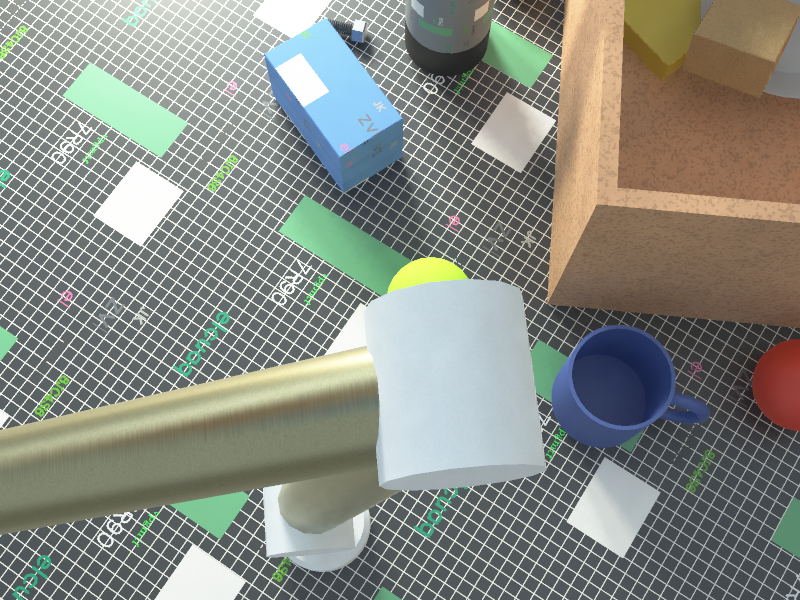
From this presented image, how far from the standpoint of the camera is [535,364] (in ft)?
2.748

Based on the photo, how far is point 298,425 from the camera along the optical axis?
0.344m

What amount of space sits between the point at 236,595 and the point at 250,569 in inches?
0.86

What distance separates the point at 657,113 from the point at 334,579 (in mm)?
487

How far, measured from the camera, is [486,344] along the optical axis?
1.062ft

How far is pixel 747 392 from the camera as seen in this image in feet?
2.728

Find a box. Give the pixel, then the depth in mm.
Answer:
[335,104], 825 mm

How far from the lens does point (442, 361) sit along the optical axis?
32.0 centimetres

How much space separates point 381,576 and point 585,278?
0.917 feet

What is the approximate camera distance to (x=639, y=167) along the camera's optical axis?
88.6 centimetres

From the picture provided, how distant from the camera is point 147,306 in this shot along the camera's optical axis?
0.851m

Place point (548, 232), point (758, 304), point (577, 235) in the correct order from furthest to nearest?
point (548, 232)
point (758, 304)
point (577, 235)

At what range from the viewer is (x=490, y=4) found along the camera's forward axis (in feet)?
2.743

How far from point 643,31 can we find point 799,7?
0.128 metres

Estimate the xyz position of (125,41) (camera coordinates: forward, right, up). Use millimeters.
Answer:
(924, -250, 235)

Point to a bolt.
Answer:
(351, 29)

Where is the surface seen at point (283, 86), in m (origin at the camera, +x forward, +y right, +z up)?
(0.844, -0.097, 0.177)

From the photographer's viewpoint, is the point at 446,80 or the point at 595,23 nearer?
the point at 595,23
